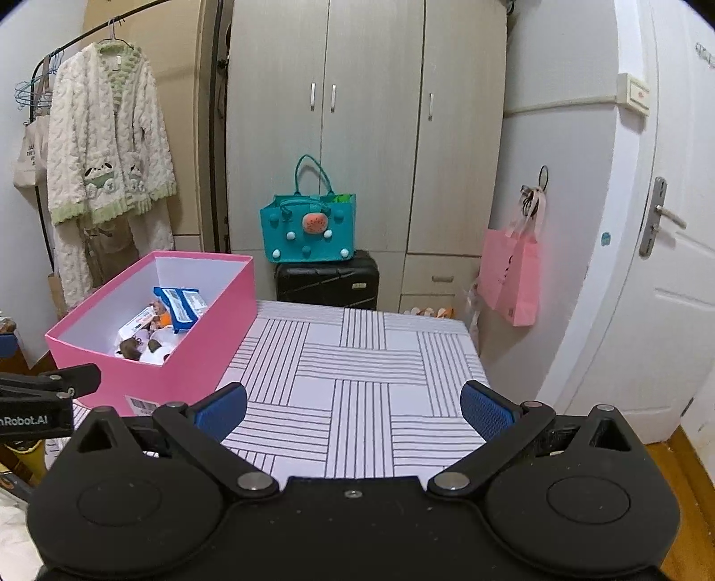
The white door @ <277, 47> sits 862 millimetres from the camera.
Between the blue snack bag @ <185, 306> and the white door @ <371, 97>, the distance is 970 millimetres.
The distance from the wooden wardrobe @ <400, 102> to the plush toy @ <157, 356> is 1108 millimetres.
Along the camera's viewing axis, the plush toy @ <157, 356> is 322 millimetres out.
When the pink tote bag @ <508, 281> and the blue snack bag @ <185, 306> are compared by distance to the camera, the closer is the blue snack bag.
